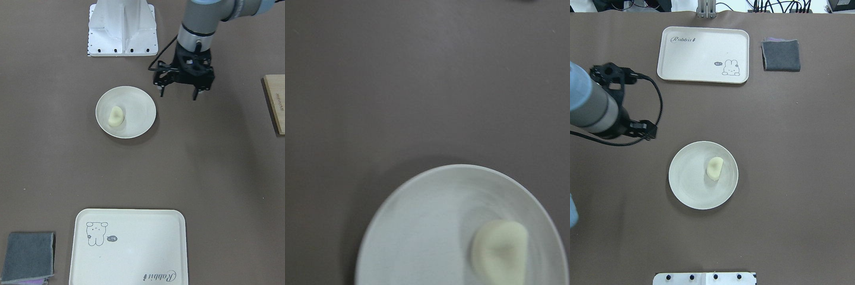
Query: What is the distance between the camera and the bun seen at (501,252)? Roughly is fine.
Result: The estimated depth of the bun seen at (501,252) from the camera is 261 millimetres.
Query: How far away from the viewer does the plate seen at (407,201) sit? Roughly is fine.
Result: The z-distance from the camera to the plate seen at (407,201) is 253 millimetres.
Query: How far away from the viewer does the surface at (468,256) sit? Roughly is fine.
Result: The distance between the lens and the surface at (468,256) is 261 millimetres.
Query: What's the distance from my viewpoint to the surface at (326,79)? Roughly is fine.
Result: Relative to the camera, the surface at (326,79) sits at a depth of 268 millimetres.
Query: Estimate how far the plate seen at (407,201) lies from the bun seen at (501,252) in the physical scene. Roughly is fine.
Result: The distance from the bun seen at (501,252) to the plate seen at (407,201) is 101 millimetres.
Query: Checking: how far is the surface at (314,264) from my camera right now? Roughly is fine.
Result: The camera sees the surface at (314,264) at a depth of 237 millimetres.
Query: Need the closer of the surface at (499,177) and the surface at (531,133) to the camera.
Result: Between the surface at (499,177) and the surface at (531,133), the one that comes first in depth is the surface at (499,177).
